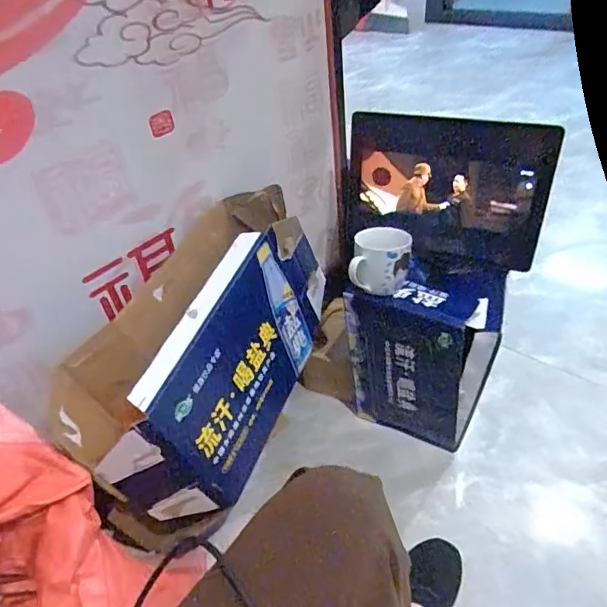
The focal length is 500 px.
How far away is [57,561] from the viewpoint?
50.8 cm

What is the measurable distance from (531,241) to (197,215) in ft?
1.675

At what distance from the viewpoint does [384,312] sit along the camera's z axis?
0.771m

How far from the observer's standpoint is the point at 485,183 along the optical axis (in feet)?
2.501

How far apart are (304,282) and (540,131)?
423 mm

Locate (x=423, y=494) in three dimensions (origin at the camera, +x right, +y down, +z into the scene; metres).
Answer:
(0.206, 0.327, 0.851)

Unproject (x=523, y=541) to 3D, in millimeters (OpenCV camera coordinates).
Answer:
(350, 378, 790)

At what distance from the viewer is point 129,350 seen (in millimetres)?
641

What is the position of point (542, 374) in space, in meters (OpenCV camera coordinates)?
(0.486, 0.144, 1.013)

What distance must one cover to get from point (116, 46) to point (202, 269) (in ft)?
0.994

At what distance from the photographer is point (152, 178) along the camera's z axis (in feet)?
2.122

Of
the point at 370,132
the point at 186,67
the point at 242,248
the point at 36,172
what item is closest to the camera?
the point at 36,172

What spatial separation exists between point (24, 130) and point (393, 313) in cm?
53.3

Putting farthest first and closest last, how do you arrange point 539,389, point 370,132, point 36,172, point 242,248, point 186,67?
point 539,389 > point 370,132 > point 242,248 > point 186,67 > point 36,172

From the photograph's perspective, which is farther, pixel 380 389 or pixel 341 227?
pixel 341 227

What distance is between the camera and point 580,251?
1319 mm

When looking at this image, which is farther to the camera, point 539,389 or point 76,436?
point 539,389

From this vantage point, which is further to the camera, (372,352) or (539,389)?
(539,389)

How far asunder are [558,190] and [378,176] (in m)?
0.891

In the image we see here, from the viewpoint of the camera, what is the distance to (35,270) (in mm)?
583

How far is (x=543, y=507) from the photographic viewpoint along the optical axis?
82.3cm

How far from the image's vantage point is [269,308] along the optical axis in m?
0.763

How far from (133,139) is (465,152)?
0.475 meters
